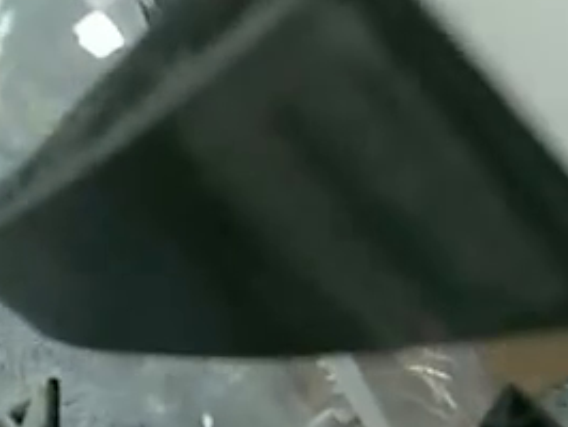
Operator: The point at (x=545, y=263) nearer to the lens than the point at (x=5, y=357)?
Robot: yes
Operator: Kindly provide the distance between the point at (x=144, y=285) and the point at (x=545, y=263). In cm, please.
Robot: 3.3
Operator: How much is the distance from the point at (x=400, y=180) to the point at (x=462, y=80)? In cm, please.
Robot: 0.9
